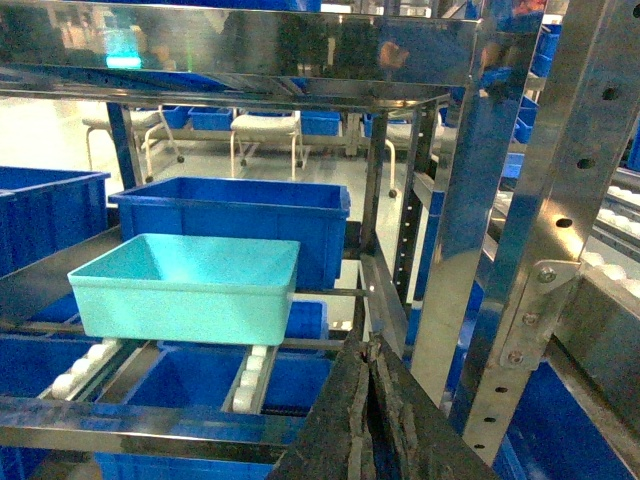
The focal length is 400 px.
### What's the extra depth of the spot at (x=191, y=219) beyond the spot at (x=478, y=101)? Answer in mm. Just the number.
553

### Depth estimate for the spot at (x=438, y=374), please. Answer in mm. Just the number.
372

### Does the camera see the spot at (x=74, y=410) at a greater distance than the spot at (x=497, y=284)?
yes

### What's the camera depth reading for the spot at (x=538, y=331)? Answer in mm. Just the number.
379

### Estimate the real-world distance between the spot at (x=18, y=272) and the spot at (x=438, y=374). Answer in mm. Just the number.
740

### What depth does the camera see the spot at (x=18, y=272) at? Answer in mm. Just the number.
712

